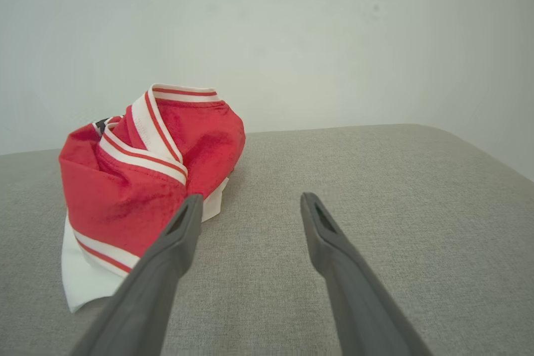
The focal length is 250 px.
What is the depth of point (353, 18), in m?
0.50
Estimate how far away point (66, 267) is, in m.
0.20
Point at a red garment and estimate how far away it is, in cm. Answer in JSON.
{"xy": [153, 155], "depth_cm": 19.7}
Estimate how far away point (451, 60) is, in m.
0.53
